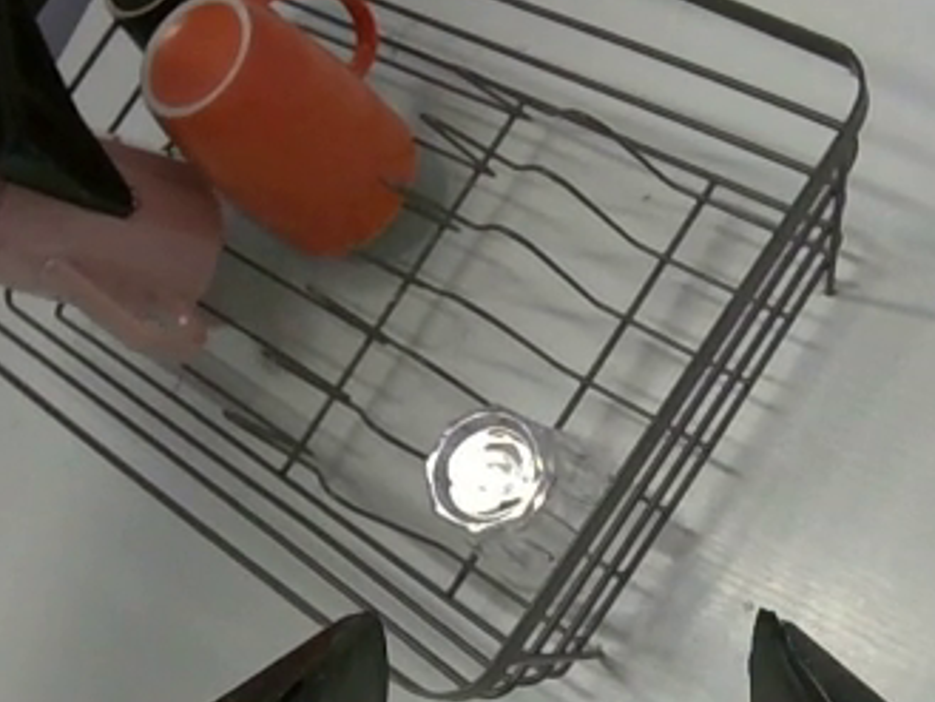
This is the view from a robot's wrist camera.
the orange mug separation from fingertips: 37.6 centimeters
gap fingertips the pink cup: 42.9 centimeters
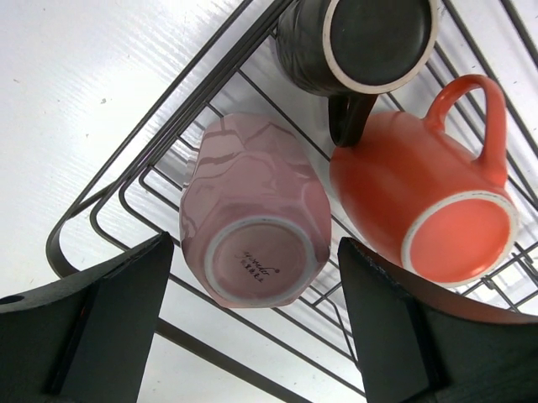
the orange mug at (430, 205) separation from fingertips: 8.1 centimeters
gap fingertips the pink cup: 2.5 centimeters
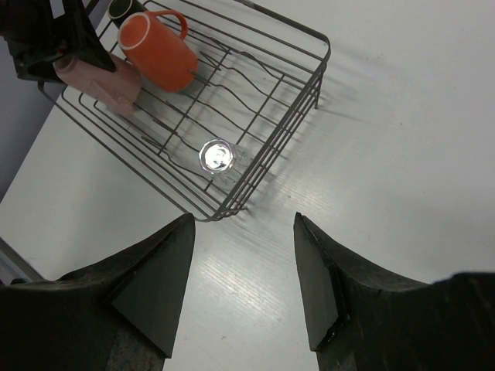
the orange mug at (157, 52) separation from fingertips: 36.5 centimeters
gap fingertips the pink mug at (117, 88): 42.2 centimeters
